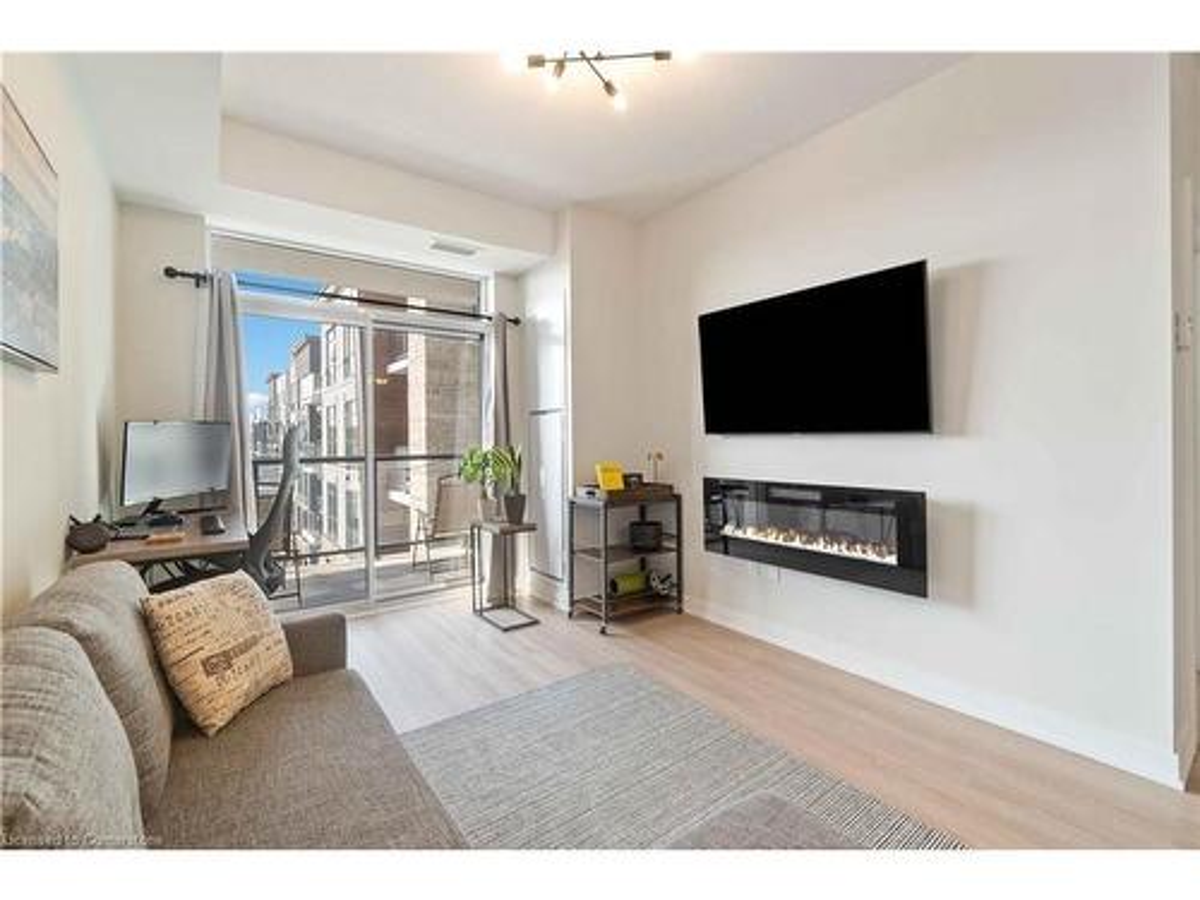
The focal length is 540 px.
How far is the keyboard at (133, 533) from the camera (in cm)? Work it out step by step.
Edge pixels: (114, 534), (150, 532)
True size ~ 15.8 cm
Apparent size = sqrt((150 - 114)**2 + (534 - 532)**2) = 36 px
Distance from the camera = focal length * true size / apparent size = 540 * 15.8 / 36 = 237.0 cm
